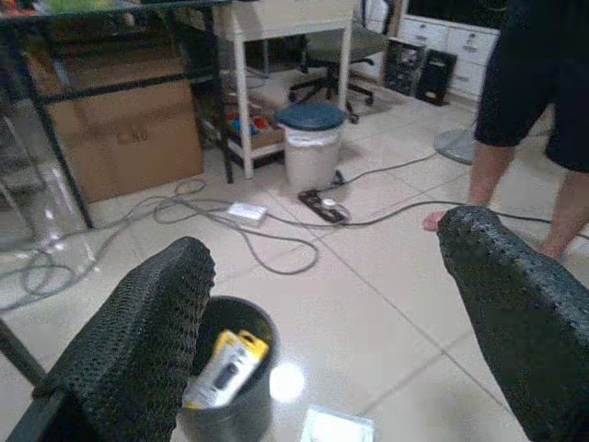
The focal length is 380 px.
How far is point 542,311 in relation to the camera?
61mm

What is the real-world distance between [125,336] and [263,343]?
2.484 feet

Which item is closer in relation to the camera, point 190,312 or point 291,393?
point 190,312

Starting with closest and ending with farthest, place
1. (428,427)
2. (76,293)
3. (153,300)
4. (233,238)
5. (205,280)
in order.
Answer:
1. (153,300)
2. (205,280)
3. (428,427)
4. (76,293)
5. (233,238)

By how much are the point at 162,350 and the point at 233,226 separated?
1.320 metres

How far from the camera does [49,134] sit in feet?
3.688

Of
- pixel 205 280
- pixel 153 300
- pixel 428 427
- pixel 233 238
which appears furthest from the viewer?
pixel 233 238

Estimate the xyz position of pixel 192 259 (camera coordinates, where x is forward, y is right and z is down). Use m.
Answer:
(0.089, -0.025, 0.009)

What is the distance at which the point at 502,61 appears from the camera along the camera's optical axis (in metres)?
0.979

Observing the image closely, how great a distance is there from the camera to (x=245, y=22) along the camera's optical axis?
1.305m

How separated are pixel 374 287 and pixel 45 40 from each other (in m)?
1.218

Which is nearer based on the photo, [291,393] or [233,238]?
[291,393]

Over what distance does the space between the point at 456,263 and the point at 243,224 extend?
4.291 ft

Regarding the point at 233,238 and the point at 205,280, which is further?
the point at 233,238

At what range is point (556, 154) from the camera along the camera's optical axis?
1006 mm

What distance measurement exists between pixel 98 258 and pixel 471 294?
4.396 ft

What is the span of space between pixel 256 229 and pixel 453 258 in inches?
50.25

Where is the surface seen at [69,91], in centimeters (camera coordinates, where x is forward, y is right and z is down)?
(113.0, -70.2, -40.1)

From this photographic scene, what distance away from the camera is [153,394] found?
6.5 cm

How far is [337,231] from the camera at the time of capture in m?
1.355

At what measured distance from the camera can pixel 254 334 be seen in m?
0.801

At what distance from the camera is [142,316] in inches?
2.55

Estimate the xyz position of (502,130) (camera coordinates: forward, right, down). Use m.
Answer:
(1.079, 0.594, -0.268)
